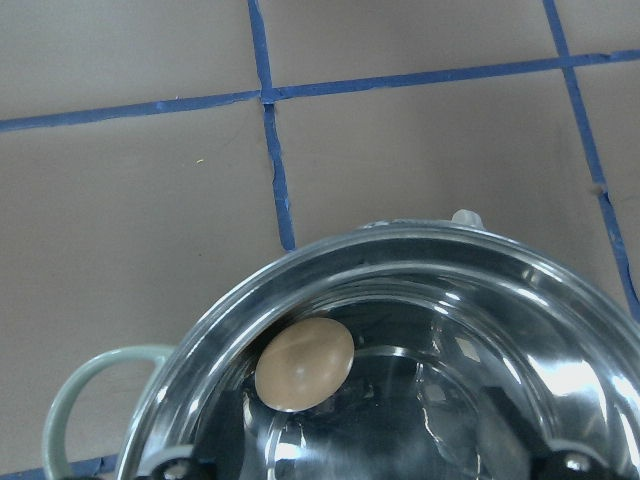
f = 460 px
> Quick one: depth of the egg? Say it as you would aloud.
Two hundred thirty-eight millimetres
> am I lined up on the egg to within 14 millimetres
No
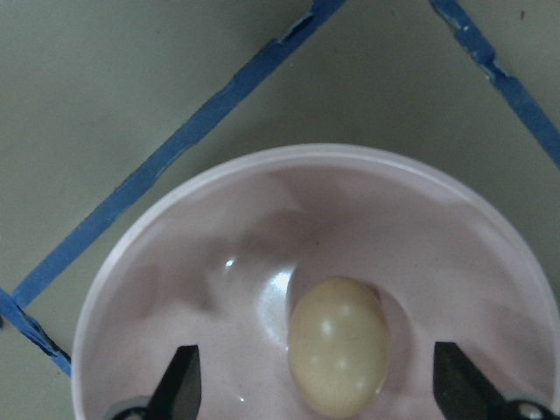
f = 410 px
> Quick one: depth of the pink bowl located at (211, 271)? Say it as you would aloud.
One hundred sixty-nine millimetres
